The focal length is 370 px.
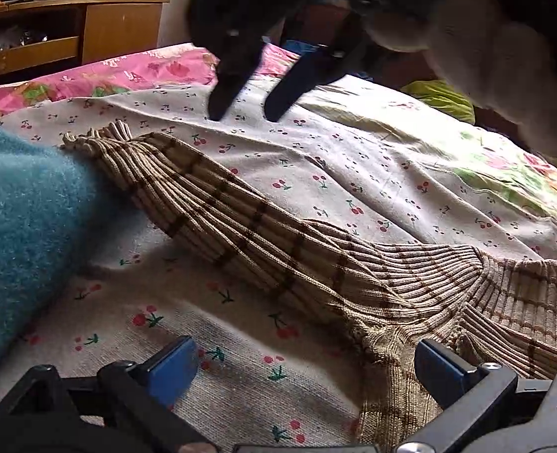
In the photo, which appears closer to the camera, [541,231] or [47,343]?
[47,343]

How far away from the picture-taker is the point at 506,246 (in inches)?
12.48

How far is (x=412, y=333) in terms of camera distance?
18.6cm

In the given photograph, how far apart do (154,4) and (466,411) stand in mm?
1459

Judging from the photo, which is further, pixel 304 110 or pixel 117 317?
pixel 304 110

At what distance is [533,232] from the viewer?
366mm

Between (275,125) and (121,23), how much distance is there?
3.407 feet

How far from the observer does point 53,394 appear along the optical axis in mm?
73

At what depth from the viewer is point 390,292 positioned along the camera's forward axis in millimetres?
199

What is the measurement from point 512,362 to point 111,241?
0.25 metres

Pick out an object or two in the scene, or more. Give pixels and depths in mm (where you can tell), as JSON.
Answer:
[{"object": "cherry-print cloth", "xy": [366, 173], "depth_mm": 366}, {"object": "pale glove", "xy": [476, 39]}, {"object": "ribbed sweater", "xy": [526, 323], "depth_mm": 221}]

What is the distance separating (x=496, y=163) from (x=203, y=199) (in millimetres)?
637

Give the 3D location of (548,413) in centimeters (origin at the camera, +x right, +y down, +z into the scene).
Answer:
(5.8, 4.0, 5.7)

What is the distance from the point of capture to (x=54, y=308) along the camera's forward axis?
165 millimetres

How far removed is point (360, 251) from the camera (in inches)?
9.52

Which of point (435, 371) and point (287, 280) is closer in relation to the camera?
point (435, 371)

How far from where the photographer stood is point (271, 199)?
0.872 ft

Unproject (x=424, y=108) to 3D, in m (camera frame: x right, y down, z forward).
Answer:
(0.378, -0.318, 0.895)
